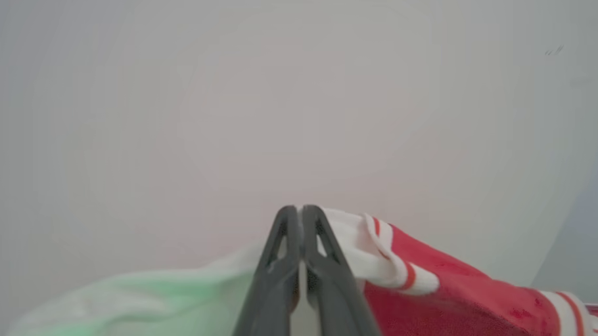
- Can you tell how far pixel x=209, y=227 is from the camera (centimeters)? Tell me briefly.
- The range from the camera to pixel x=209, y=227 is 29.0 cm.
- Distance between pixel x=129, y=27 and pixel x=67, y=218 please
(Unit: centimeters) Tell me briefly.
- The 3D distance between pixel x=129, y=27 and pixel x=67, y=218 comes to 15.4 cm.
- So how far is pixel x=259, y=21 from pixel x=94, y=188 (centimeters)? Tell me briefly.
- The 3D distance between pixel x=259, y=21 and pixel x=94, y=188 comes to 18.7 cm.
